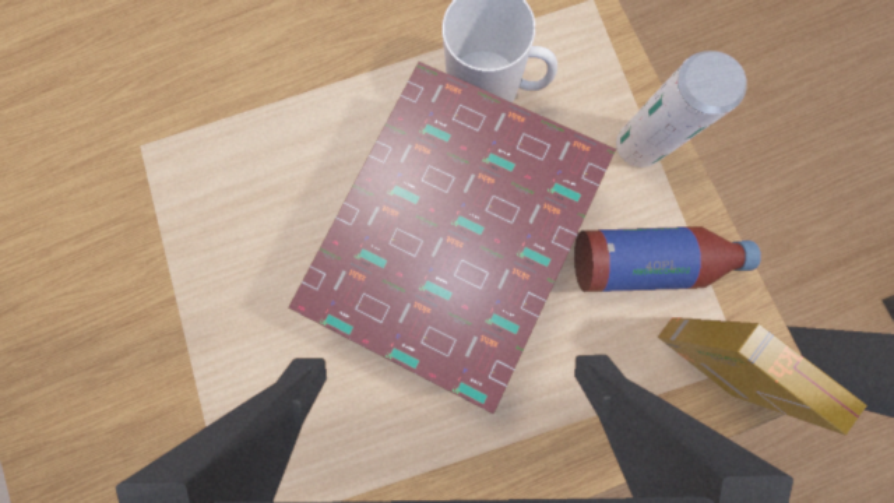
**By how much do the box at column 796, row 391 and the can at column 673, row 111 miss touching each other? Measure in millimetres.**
Around 162 mm.

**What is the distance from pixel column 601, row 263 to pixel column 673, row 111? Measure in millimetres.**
Around 140 mm.

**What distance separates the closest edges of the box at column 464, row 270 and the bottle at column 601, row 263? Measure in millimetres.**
Around 13 mm.

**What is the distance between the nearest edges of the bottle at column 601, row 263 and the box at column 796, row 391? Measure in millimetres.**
Around 28 mm.

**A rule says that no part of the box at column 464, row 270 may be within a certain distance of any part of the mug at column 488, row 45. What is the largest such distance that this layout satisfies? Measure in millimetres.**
Around 11 mm.

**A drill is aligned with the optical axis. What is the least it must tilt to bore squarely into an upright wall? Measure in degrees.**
Around 83°.

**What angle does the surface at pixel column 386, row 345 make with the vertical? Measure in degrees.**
Around 90°.

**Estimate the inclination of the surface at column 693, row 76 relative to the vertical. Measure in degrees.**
Around 88°.

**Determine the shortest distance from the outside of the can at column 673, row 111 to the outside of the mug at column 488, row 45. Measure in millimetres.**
Around 88 mm.

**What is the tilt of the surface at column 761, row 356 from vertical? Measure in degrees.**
Around 89°.

